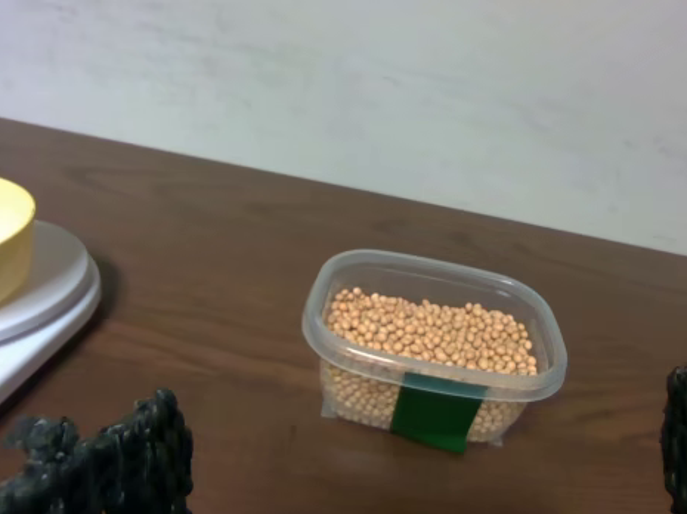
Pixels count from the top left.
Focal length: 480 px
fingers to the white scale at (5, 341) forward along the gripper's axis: 15.3 centimetres
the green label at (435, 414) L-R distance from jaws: 1.2 centimetres to the right
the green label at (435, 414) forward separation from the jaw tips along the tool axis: 14.3 centimetres
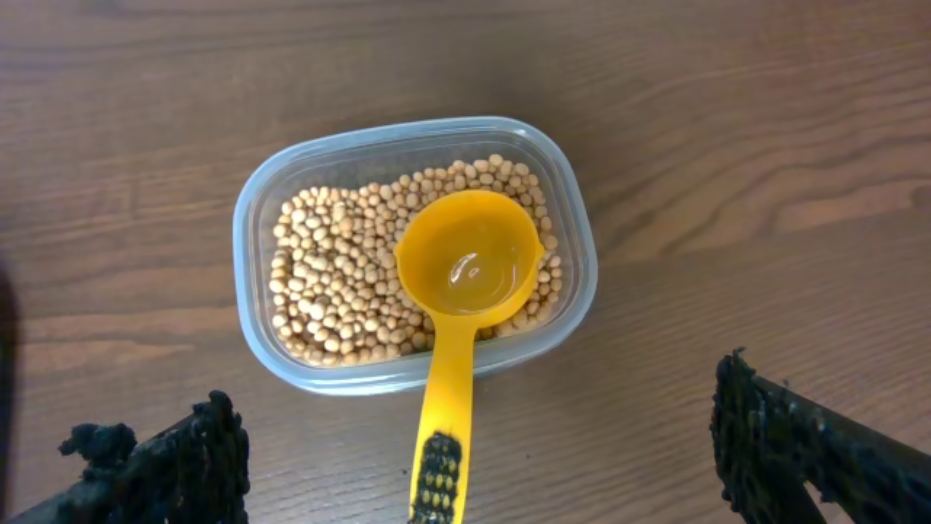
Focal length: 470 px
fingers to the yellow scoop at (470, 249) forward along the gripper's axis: 14.5 centimetres
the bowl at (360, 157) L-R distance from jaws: 5.1 centimetres to the left
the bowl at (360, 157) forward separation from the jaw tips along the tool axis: 16.0 centimetres
